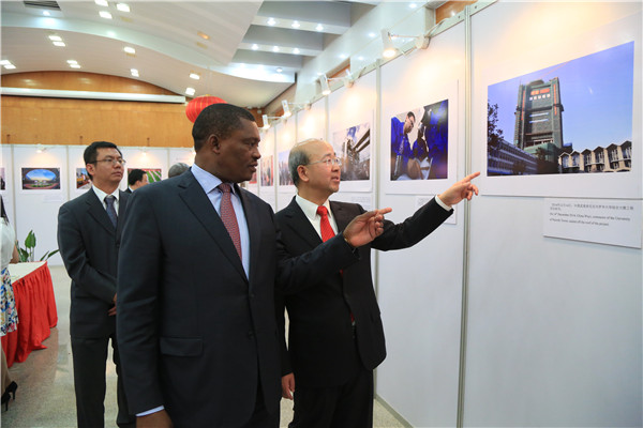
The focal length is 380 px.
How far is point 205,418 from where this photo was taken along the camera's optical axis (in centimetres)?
129

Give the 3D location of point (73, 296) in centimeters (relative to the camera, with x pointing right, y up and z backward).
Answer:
(-159, -53, -243)

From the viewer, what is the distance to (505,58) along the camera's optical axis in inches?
81.1

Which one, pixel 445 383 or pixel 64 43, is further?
pixel 64 43

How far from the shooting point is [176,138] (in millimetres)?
12250

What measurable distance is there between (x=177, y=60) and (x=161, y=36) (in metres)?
0.59

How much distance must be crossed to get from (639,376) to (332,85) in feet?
11.5

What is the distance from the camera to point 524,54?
6.37ft

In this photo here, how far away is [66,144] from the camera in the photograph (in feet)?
34.6

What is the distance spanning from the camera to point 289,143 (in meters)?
5.74

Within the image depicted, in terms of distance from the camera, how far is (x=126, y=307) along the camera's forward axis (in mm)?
1251

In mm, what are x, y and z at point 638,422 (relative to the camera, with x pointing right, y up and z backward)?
(1279, -842, -1528)

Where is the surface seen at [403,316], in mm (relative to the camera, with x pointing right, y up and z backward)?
(646, -806, -2980)

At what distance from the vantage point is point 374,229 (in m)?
1.48

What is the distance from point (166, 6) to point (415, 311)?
22.9 feet

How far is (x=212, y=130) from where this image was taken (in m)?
1.40

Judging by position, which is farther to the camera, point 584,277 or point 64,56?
point 64,56

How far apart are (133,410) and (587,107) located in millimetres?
2133

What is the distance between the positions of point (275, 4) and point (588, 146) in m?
6.00

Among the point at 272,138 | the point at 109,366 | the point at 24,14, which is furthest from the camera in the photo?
the point at 24,14

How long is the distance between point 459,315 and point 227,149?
183 cm

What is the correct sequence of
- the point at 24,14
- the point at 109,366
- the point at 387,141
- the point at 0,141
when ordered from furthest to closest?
the point at 0,141
the point at 24,14
the point at 109,366
the point at 387,141

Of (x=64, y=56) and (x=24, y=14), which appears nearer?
(x=24, y=14)
